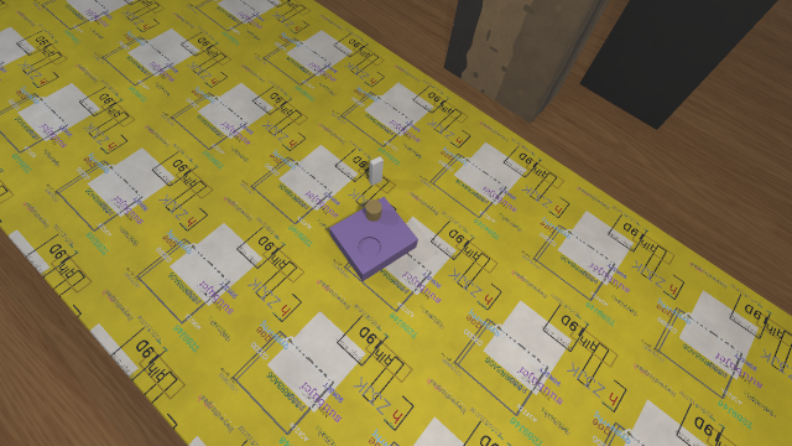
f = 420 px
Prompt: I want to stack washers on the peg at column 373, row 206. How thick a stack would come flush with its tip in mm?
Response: 23 millimetres

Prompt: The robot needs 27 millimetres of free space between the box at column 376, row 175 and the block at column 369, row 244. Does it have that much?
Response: Yes

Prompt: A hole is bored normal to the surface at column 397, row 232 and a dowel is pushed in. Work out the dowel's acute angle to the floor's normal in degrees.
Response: 0°

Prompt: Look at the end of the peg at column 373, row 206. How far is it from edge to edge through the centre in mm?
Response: 23 millimetres

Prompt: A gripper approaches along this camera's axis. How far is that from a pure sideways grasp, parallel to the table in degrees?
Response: 62°

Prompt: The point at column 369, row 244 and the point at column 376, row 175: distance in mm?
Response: 116 millimetres

